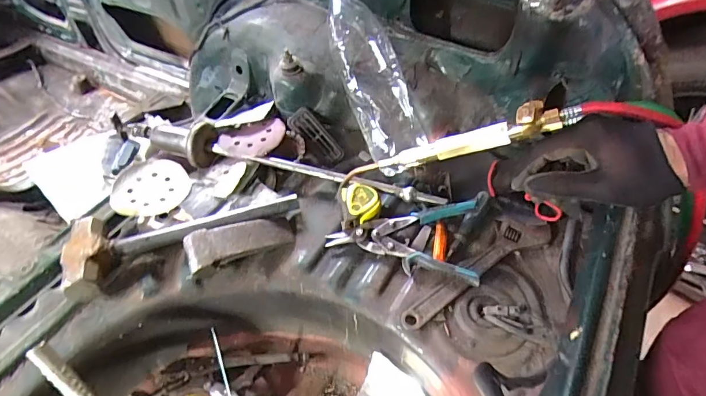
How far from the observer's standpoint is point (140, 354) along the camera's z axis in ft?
2.147

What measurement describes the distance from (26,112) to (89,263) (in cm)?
146.8

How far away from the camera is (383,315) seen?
1.996 feet

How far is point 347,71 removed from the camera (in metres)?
0.706

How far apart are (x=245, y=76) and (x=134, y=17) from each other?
736mm

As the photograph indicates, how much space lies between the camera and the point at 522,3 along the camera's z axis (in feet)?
2.003

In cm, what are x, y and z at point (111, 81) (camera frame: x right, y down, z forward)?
(-90.7, -43.7, 162.6)

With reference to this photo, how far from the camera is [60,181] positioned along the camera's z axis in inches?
45.80

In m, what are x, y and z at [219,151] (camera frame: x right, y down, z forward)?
(-0.236, -0.081, 0.758)

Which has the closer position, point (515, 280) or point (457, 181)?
point (515, 280)

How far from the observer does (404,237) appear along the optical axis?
0.674 m

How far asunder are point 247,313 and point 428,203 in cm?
34.1

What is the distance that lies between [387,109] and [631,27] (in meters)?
0.363

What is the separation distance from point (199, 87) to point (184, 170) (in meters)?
0.433

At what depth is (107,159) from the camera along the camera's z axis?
1210 millimetres

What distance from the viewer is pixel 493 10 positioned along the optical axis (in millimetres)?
727

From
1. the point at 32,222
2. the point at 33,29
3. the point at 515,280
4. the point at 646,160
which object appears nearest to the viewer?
the point at 646,160

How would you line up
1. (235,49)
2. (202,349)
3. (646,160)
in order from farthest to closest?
(235,49), (202,349), (646,160)

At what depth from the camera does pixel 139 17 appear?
138.3 cm

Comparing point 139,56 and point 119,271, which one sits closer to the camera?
point 119,271

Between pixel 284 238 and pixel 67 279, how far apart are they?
29.6cm

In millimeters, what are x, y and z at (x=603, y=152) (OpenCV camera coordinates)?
(229, -42, 385)

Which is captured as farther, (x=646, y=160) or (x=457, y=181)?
(x=457, y=181)
